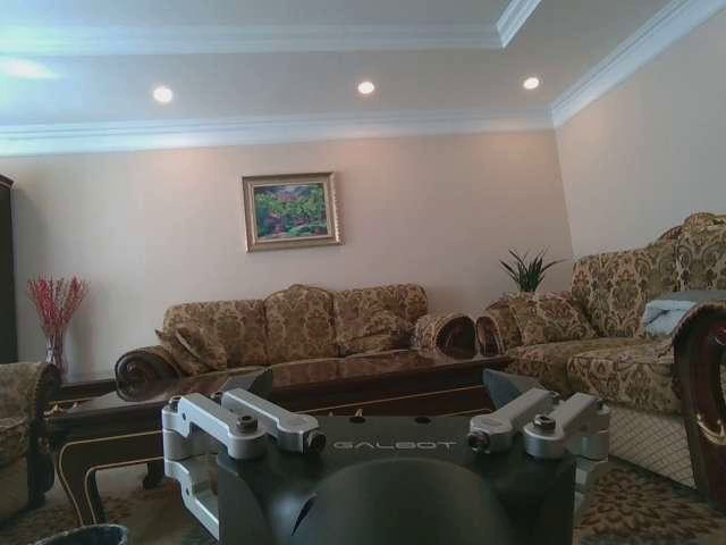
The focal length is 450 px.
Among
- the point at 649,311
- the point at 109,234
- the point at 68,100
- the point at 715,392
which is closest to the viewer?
the point at 715,392

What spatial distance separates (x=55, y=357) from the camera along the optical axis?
3.068 metres

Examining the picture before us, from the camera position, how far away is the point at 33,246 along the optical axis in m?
3.307

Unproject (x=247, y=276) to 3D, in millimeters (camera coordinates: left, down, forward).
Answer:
(869, 0, 3527)

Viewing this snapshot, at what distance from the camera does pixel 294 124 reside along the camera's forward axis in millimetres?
3687

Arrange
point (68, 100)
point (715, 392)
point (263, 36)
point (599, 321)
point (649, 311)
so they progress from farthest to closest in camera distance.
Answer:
point (68, 100) > point (263, 36) > point (599, 321) > point (649, 311) > point (715, 392)

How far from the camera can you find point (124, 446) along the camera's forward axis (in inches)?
57.33

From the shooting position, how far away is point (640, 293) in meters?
2.227

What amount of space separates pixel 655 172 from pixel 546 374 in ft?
6.444

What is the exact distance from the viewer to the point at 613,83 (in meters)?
3.326

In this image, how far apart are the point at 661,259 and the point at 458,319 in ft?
3.726

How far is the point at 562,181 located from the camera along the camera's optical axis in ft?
13.226

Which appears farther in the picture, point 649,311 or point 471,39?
point 471,39

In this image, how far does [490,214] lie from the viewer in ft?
12.751

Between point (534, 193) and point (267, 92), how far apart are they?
245.2cm

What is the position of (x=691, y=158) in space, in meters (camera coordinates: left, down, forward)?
(-2.115, -0.748, 2.771)

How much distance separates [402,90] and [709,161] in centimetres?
210.0

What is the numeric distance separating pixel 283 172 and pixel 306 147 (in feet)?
0.978

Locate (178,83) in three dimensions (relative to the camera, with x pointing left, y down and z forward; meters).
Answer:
(1.229, -1.331, 3.029)

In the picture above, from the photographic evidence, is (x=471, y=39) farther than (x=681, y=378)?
Yes

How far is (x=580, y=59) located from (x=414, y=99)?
1263 mm

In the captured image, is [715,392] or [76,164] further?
[76,164]

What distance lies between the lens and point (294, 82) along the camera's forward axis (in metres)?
3.170
